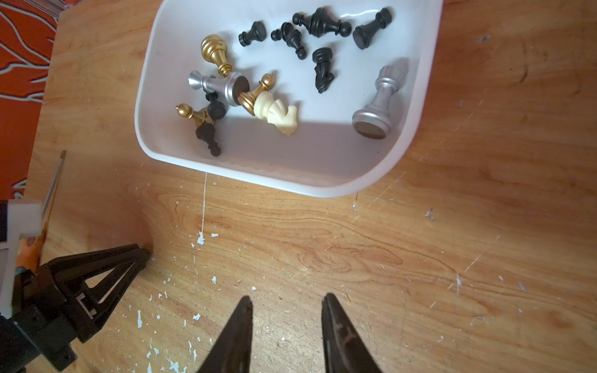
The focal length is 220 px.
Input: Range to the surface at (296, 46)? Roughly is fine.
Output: Roughly 8 in.
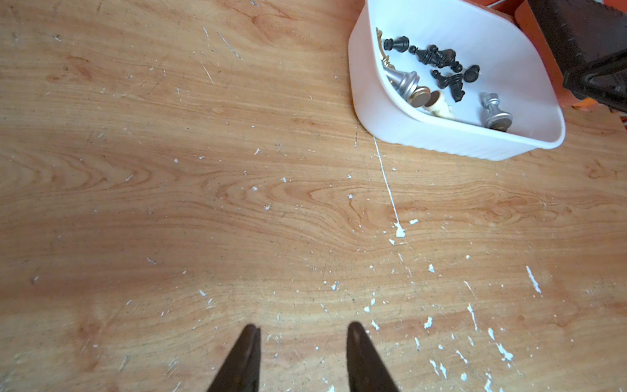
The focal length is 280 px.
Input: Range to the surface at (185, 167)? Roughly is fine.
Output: Roughly 8 in.
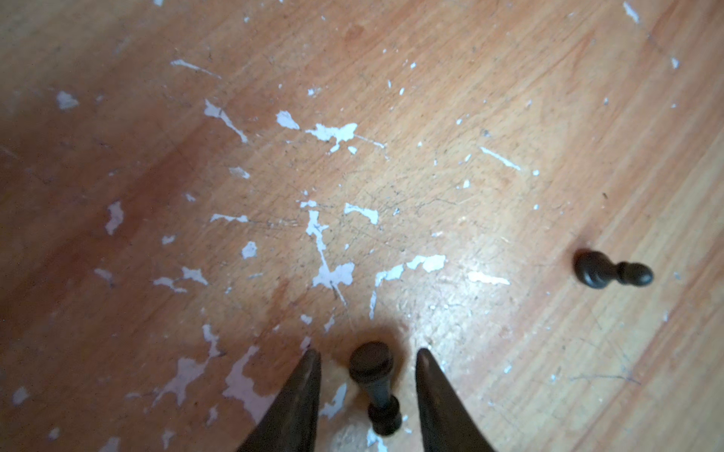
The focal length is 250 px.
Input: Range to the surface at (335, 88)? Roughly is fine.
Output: Roughly 4 in.
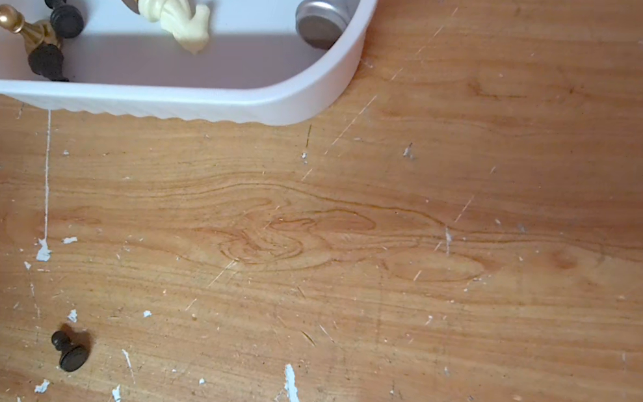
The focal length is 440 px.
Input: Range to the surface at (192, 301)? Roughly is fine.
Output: Roughly 9 in.
